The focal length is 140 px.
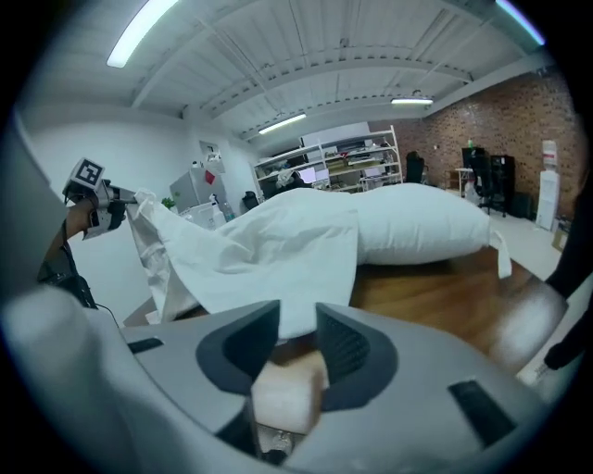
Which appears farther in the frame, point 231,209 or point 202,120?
point 202,120

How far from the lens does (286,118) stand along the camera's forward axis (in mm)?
2498

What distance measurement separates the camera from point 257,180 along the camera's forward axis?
11.927 ft

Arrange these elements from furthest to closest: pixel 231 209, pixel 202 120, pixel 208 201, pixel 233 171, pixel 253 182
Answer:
pixel 253 182 → pixel 233 171 → pixel 202 120 → pixel 208 201 → pixel 231 209

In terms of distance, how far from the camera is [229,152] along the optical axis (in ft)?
7.847

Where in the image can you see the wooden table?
(435, 300)

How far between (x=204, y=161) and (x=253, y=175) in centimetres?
186.3

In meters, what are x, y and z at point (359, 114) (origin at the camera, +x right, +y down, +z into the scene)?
(1.655, -3.322, 2.899)

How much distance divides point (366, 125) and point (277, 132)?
11.832 feet

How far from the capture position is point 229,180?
7.730 feet

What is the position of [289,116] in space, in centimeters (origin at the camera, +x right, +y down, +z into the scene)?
(-23.3, -311.1, 295.4)

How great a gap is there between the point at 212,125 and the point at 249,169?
1613 mm

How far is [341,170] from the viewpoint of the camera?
125.09 inches

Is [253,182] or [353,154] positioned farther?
[253,182]

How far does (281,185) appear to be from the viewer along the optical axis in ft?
6.927

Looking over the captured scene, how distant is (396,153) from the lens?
9.261 ft

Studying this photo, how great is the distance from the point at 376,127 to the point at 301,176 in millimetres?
4274

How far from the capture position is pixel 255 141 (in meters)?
3.656

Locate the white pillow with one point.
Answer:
[427, 222]

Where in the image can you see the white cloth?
(269, 249)

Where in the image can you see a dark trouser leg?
(572, 249)
